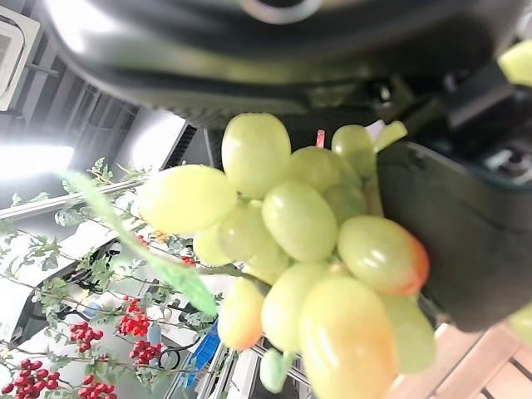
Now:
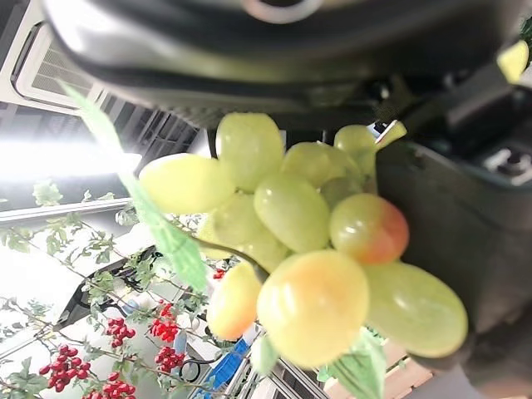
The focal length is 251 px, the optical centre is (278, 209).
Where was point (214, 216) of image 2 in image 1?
moved
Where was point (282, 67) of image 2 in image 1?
on the gripper
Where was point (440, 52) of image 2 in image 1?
on the gripper
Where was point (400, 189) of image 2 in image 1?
on the gripper
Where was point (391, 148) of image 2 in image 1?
on the gripper
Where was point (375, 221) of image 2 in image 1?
moved
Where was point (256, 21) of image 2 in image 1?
on the gripper
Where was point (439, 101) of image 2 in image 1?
on the gripper
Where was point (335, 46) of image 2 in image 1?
on the gripper
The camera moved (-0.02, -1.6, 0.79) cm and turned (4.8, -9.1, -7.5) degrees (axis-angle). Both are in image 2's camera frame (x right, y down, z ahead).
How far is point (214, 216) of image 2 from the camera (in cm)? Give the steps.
Same point in image 1: it moved, so can't triangulate
Depth by eye ≈ 8.0 cm
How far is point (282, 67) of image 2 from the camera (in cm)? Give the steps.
Same point in image 1: it moves with the camera, so can't triangulate
Depth by eye ≈ 5.0 cm
